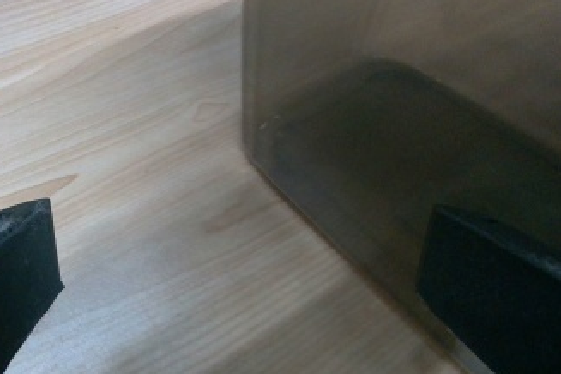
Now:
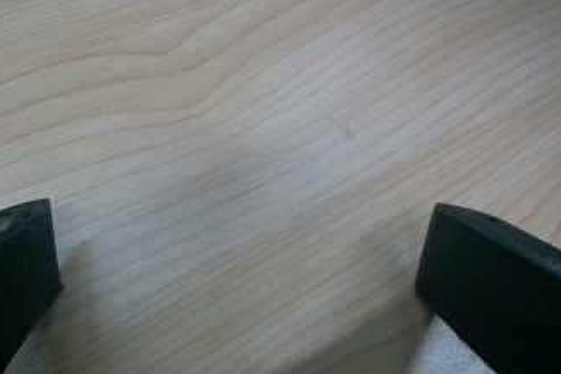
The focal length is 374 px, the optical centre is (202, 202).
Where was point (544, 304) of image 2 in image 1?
on the gripper
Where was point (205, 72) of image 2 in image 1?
out of view
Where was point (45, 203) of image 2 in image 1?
on the gripper
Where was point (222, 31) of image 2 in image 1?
out of view
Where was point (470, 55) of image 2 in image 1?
out of view
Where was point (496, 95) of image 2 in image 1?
out of view
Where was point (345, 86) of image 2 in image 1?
out of view
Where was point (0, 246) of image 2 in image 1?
on the gripper
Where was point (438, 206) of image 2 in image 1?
on the gripper
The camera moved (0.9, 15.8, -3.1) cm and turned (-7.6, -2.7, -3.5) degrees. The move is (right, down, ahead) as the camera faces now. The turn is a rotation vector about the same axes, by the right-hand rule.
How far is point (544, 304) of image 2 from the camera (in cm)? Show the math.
Same point in image 1: it moves with the camera, so can't triangulate
Estimated depth ≈ 5.9 cm
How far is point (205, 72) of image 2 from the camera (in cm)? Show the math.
Same point in image 1: out of view, so can't triangulate
Estimated depth ≈ 12.6 cm
